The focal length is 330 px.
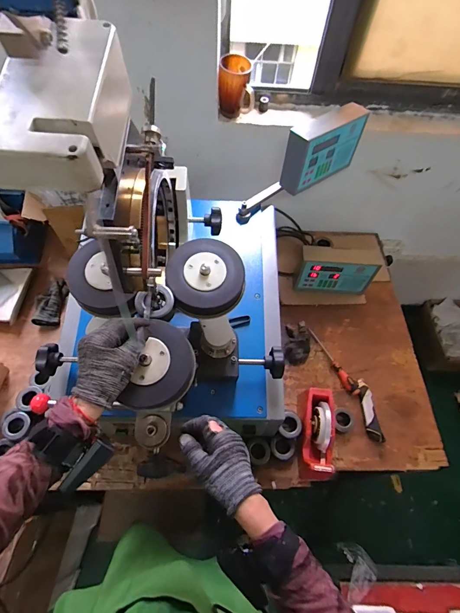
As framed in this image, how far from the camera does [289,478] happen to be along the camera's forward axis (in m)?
0.79

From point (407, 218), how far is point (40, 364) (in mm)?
1173

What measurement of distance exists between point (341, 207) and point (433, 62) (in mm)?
408

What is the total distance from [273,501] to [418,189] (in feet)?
3.83

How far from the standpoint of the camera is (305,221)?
1.10m

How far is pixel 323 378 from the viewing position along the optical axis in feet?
3.00

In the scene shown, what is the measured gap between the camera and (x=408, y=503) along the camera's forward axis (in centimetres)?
126.4

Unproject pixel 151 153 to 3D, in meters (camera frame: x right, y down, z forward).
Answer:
(-0.109, -0.212, 0.458)

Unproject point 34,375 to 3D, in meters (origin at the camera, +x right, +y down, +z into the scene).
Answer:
(-0.507, 0.180, 0.853)

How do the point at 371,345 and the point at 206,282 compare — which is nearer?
the point at 206,282

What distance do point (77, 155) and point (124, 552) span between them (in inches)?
29.60

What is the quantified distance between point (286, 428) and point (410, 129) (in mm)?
844

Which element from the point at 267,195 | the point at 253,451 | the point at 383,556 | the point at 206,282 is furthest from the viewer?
the point at 383,556

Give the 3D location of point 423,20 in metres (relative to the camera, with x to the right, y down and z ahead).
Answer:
(0.440, -0.651, 0.750)

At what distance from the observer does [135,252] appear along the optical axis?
1.555 ft

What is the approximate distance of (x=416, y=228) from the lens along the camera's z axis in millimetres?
1165

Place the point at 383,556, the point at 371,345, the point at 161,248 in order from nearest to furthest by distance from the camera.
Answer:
the point at 161,248
the point at 371,345
the point at 383,556

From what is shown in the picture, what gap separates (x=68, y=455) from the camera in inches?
15.23

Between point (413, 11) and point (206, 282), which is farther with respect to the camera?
point (413, 11)

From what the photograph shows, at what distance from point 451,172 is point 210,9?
783mm

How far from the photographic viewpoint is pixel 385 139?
883mm

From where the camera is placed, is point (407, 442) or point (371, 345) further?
point (371, 345)

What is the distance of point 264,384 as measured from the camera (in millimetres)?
711
